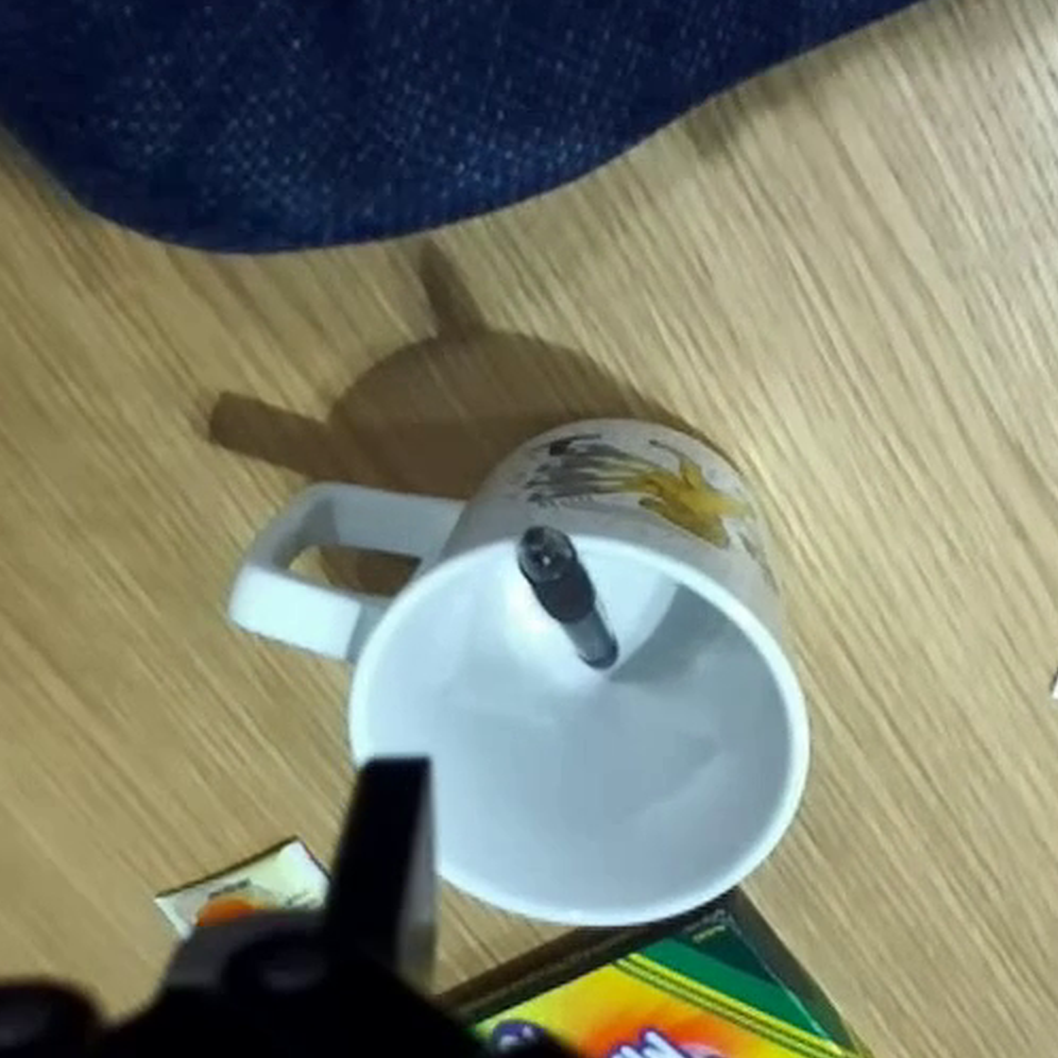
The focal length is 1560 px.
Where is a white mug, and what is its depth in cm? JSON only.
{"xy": [574, 768], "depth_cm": 37.7}
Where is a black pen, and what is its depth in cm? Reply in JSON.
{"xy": [566, 593], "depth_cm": 30.6}
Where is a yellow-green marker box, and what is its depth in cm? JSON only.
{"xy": [712, 1052], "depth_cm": 45.9}
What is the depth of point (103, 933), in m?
0.490
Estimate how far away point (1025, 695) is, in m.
0.404
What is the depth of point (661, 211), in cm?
35.5
